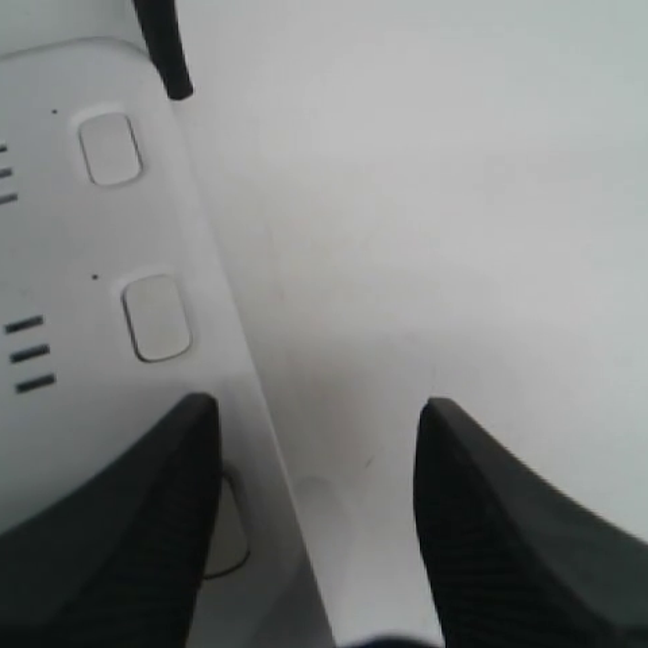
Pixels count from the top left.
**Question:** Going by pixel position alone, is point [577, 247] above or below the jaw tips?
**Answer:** Above

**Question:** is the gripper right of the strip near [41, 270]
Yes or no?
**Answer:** Yes

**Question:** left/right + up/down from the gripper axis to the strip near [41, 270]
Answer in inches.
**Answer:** Left: 2.1 inches / up: 1.3 inches

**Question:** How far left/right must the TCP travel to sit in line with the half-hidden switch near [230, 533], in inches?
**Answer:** Left: 0.6 inches

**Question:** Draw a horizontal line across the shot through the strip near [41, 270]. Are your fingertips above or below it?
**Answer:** Below

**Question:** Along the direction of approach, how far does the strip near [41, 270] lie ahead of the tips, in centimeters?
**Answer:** 2.1 centimeters

